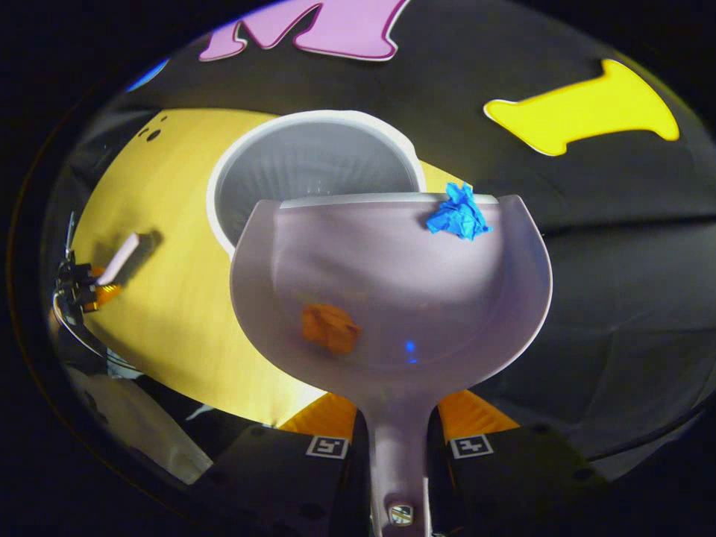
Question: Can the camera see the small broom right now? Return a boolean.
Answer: false

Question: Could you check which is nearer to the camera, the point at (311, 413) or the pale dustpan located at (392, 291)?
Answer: That would be the point at (311, 413).

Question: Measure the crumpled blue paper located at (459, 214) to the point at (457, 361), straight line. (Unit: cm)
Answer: Approximately 11.3 cm.

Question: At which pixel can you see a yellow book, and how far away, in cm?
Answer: There isn't a yellow book in this view.

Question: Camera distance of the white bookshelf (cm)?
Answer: I can't see the white bookshelf here.

